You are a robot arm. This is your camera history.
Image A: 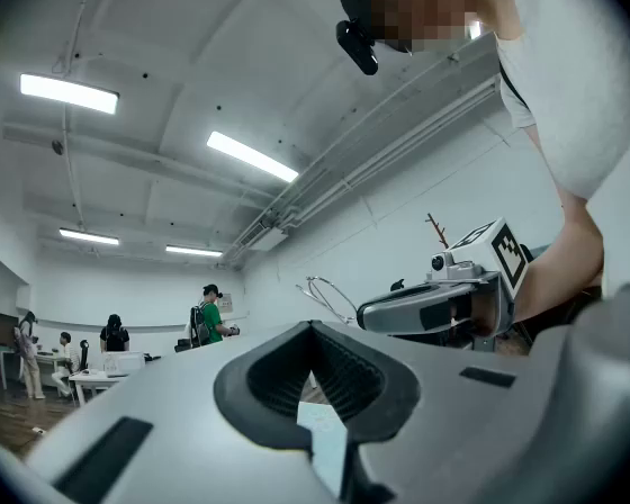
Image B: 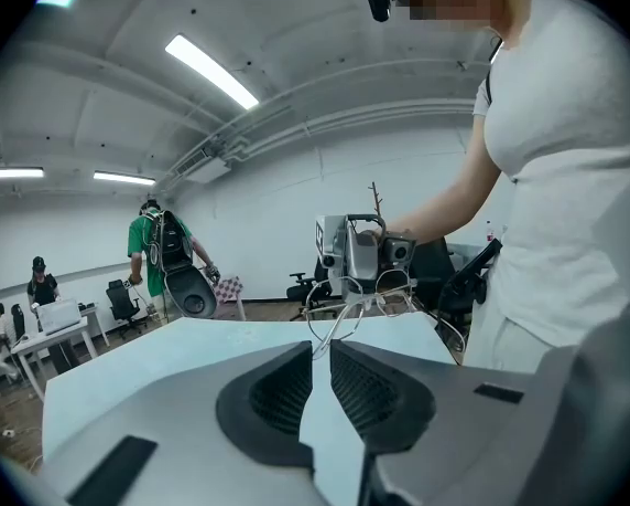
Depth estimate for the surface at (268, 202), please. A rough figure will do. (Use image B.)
10 feet
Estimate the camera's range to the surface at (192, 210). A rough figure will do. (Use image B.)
12 feet
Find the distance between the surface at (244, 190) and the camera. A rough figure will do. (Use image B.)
11 feet
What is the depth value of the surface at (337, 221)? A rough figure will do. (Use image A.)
11 feet
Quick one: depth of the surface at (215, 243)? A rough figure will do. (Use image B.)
12 feet
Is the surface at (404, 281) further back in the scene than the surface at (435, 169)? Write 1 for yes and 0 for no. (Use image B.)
0
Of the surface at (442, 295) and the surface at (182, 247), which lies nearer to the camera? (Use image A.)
The surface at (442, 295)
